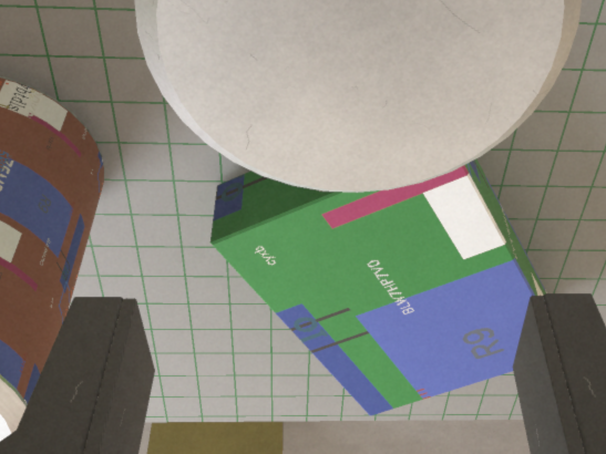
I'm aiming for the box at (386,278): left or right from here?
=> Right.
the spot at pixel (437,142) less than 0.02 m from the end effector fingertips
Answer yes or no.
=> No.
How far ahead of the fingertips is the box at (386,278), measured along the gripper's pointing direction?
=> 0.115 m.
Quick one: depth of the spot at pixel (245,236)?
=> 0.269 m.
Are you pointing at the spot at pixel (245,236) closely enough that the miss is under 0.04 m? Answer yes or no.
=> No.
